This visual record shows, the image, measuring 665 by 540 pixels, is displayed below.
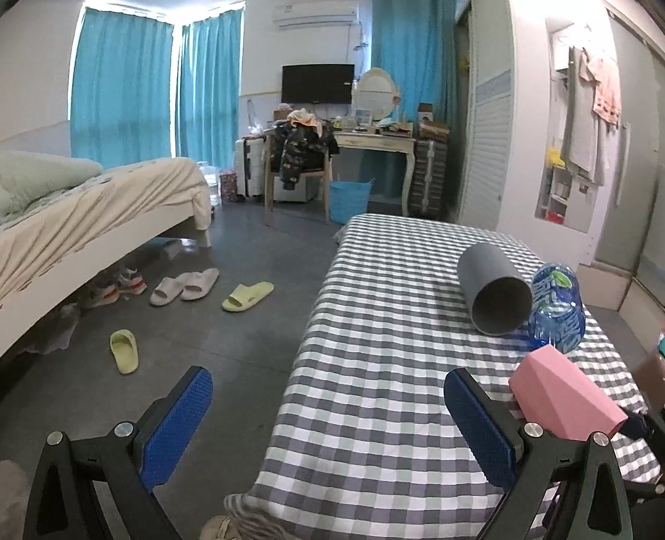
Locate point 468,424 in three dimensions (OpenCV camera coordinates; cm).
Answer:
(4.9, 5.4, 8.2)

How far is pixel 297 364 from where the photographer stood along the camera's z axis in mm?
227

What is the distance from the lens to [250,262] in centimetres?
155.1

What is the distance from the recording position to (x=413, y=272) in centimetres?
37.9

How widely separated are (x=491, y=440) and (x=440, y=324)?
0.732 feet

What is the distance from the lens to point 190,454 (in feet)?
1.893

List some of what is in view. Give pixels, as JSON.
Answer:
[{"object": "bed", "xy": [84, 213]}]

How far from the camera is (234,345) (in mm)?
963

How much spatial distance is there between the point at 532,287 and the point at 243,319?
1.029 meters

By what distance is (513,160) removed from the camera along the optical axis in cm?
107.0

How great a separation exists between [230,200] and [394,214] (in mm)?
1673

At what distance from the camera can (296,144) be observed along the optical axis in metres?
1.667

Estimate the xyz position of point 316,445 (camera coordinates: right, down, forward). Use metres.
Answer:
(-0.010, 0.113, 0.158)

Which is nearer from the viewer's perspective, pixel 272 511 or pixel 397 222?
pixel 272 511

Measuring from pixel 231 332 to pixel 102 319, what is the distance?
68.9 centimetres

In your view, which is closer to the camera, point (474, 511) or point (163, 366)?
point (474, 511)

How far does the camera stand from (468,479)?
130 millimetres

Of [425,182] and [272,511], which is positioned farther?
[425,182]
